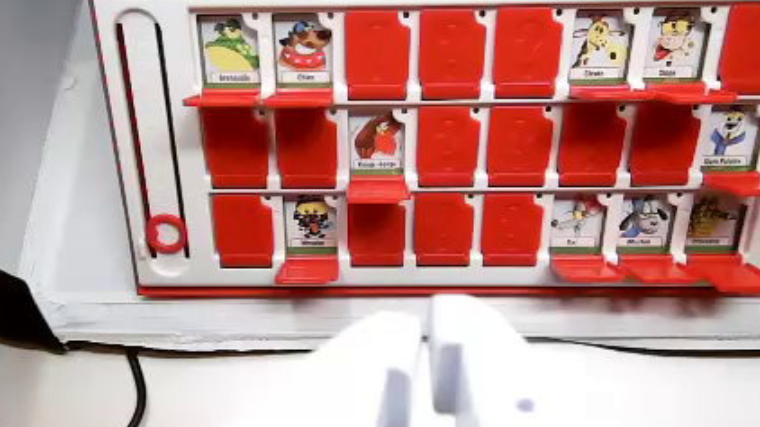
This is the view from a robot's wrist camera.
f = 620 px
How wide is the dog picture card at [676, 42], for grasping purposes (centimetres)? 2.3
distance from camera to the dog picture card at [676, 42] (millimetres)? 262
